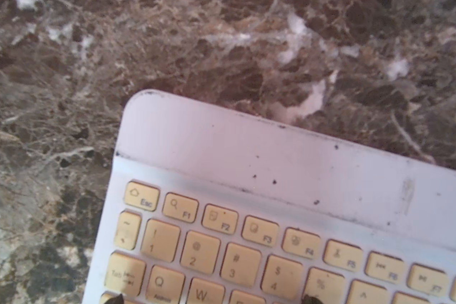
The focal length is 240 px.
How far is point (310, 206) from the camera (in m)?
0.099
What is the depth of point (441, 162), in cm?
9.7
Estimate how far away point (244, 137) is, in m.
0.099
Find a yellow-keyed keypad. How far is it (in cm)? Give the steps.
Pixel: (283, 278)
Endpoints: (264, 272), (301, 283)
Span in the image = √((301 − 264)² + (283 − 272)²) = 39 px
Physical span ≈ 1.6 cm
Depth = focal length × physical span / span in the image = 240 × 1.6 / 39 = 9.8 cm
